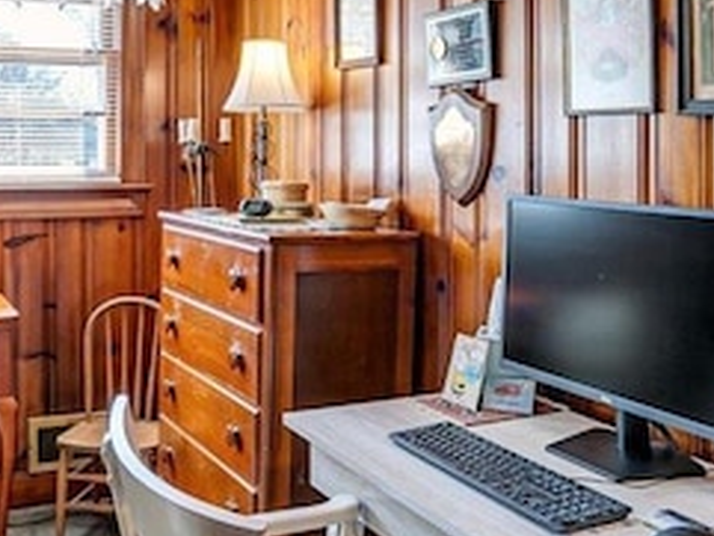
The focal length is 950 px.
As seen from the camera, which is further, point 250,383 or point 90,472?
point 90,472

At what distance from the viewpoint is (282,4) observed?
11.0 feet

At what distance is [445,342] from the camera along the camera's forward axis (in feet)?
8.44

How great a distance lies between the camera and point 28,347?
11.7 ft

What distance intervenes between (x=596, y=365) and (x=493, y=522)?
408mm

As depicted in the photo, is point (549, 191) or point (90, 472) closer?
point (549, 191)

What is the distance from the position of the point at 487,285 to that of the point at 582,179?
406 mm

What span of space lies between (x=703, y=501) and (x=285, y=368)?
1.04 metres

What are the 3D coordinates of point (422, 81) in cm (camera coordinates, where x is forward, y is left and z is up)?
(261, -17, 52)

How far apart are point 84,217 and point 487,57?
1.89 metres

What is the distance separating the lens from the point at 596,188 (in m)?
2.08

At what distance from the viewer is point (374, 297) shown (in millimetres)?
2562

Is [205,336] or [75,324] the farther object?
[75,324]

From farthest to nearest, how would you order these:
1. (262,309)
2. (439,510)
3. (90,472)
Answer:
(90,472), (262,309), (439,510)

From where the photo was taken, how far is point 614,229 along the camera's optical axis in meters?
1.80

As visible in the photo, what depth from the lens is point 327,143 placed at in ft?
10.2

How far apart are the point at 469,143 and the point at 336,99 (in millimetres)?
769

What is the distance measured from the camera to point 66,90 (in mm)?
3545

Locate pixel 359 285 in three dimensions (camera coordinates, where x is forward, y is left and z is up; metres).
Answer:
(2.54, 0.00, -0.04)

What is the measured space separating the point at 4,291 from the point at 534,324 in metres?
2.25

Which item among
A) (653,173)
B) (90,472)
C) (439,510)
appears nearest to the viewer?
(439,510)

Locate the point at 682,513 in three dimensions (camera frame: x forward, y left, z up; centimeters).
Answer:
(164, -50, -38)

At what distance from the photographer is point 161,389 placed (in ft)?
10.3
